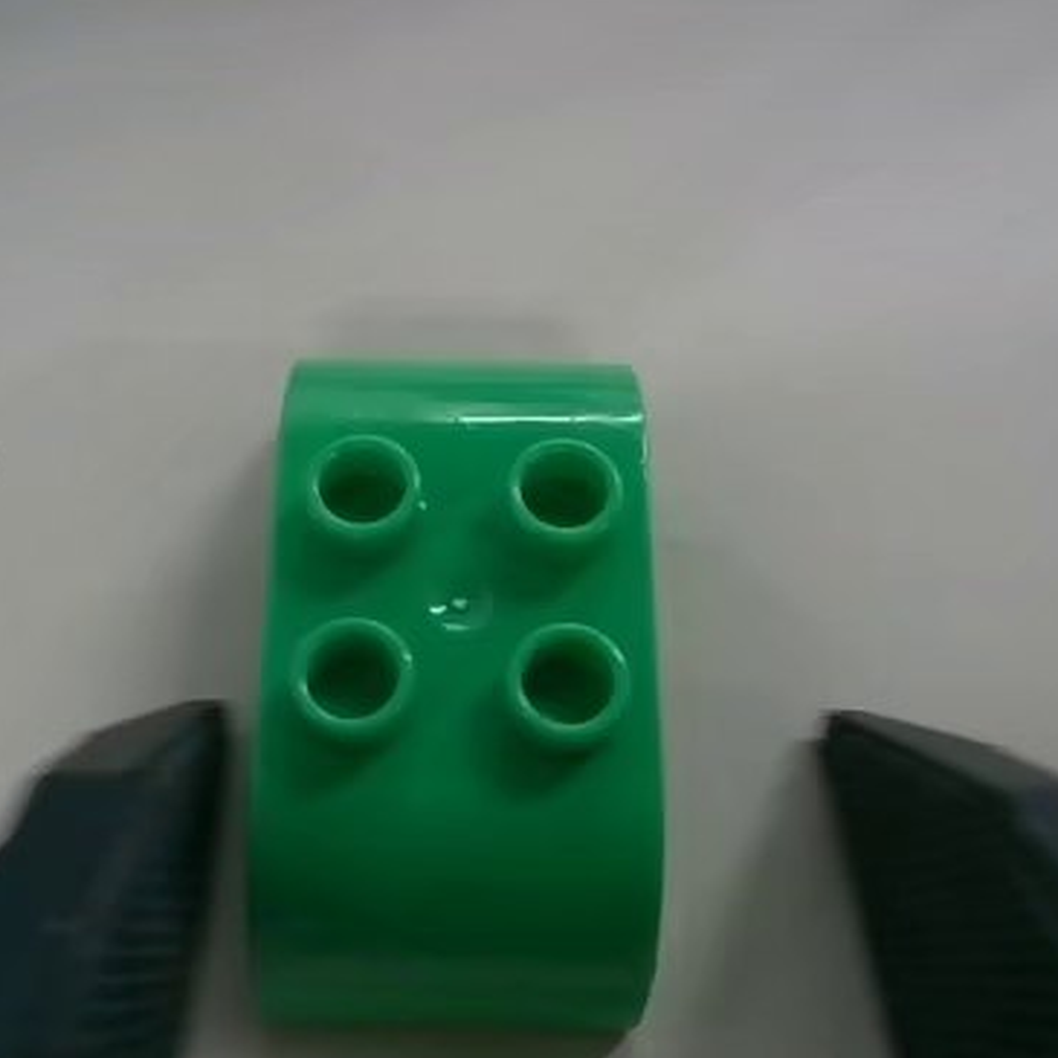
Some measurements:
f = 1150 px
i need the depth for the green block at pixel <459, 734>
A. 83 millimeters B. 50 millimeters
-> A.
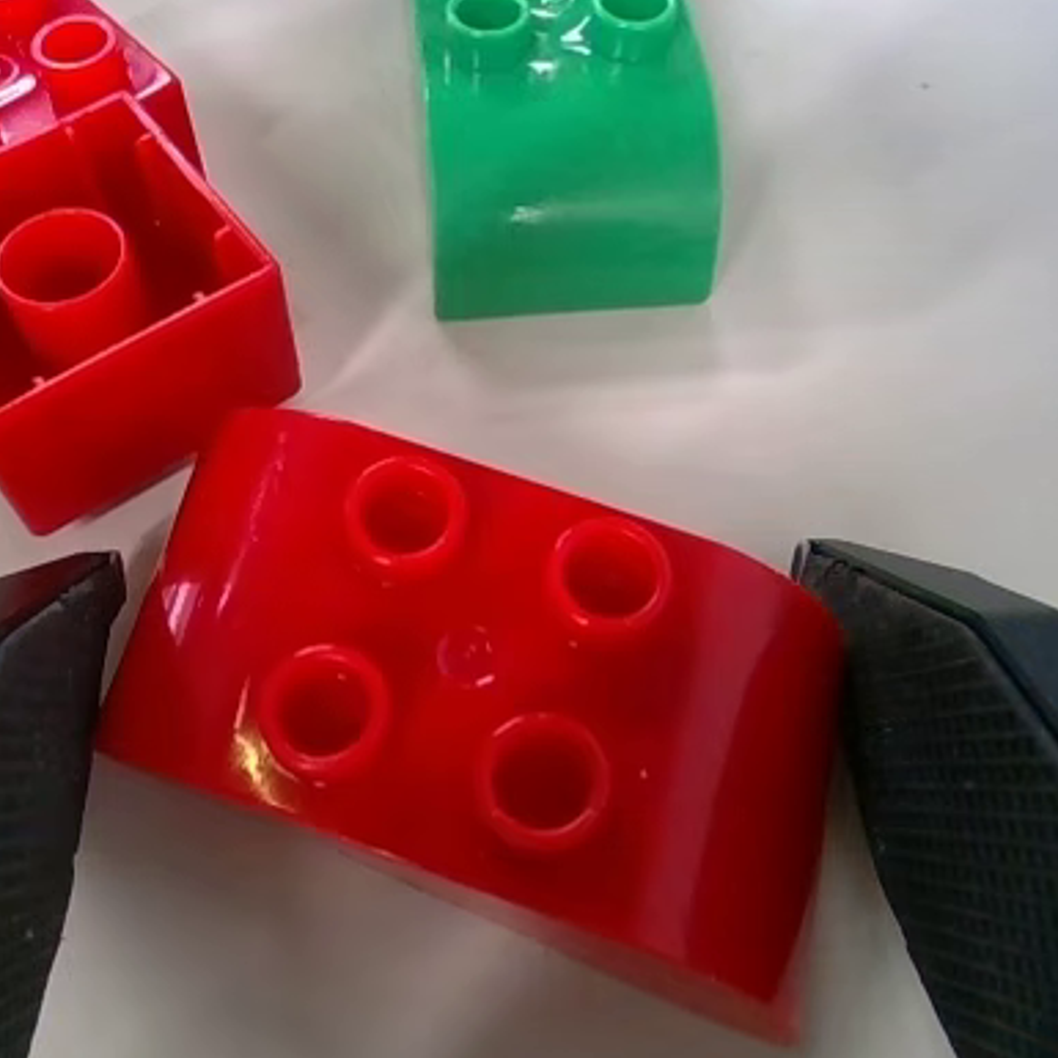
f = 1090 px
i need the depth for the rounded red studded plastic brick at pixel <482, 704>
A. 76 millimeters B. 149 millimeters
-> A.
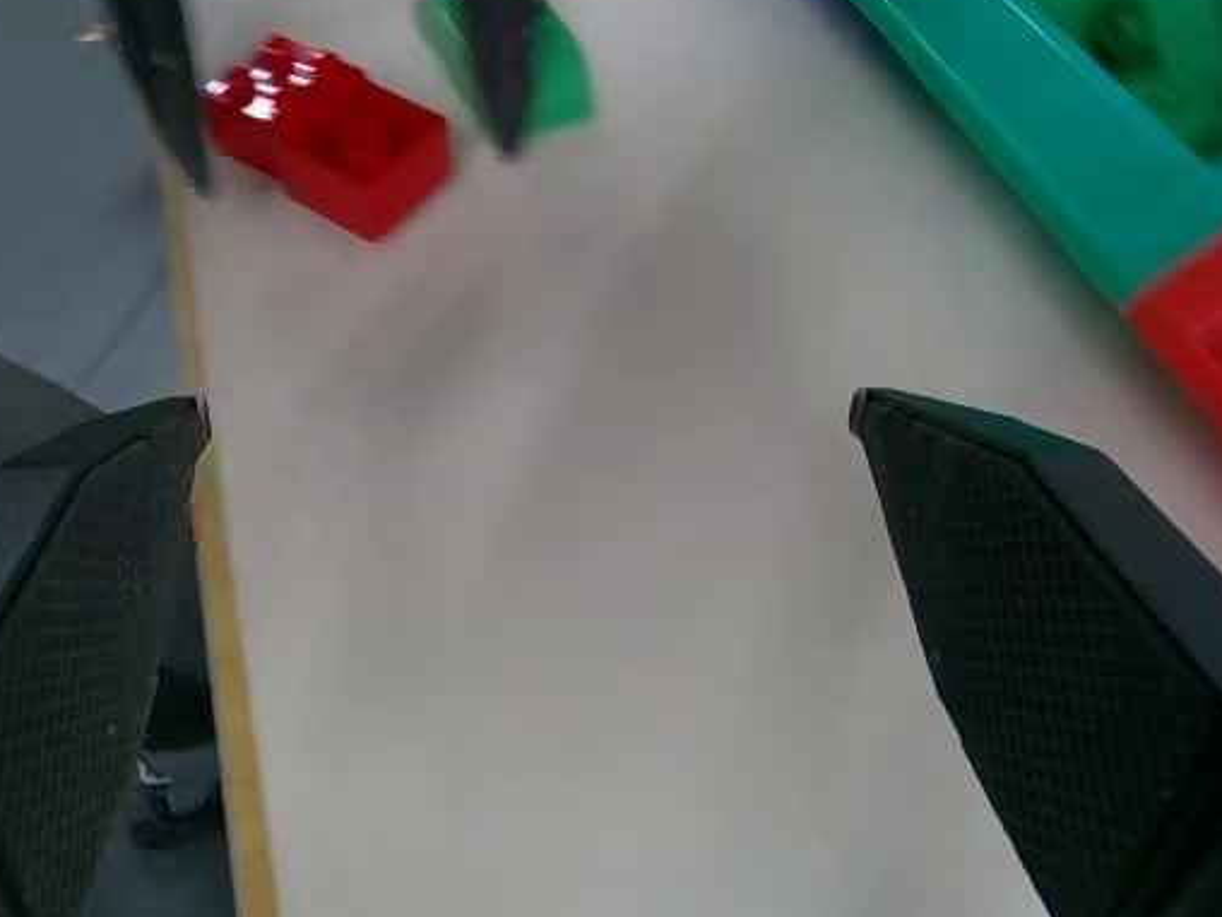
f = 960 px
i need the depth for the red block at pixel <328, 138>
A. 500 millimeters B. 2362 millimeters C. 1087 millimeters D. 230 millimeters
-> D.
